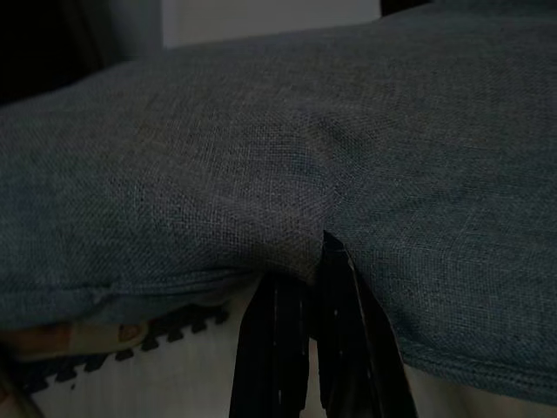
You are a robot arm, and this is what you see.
Which of the two, pixel x=511, y=380 or pixel x=175, y=122, is further from the camera? Tell me briefly.
Answer: For pixel x=511, y=380 versus pixel x=175, y=122, the deeper object is pixel x=175, y=122.
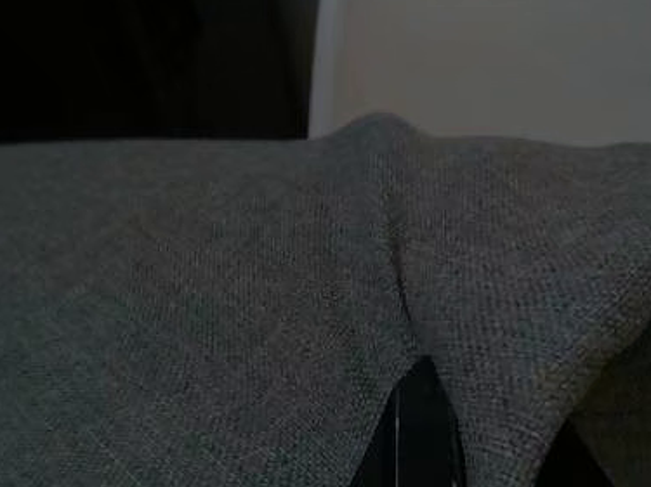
Which of the two, pixel x=51, y=347 or pixel x=158, y=165, is further from the camera? Tell me briefly.
Answer: For pixel x=51, y=347 versus pixel x=158, y=165, the deeper object is pixel x=158, y=165.
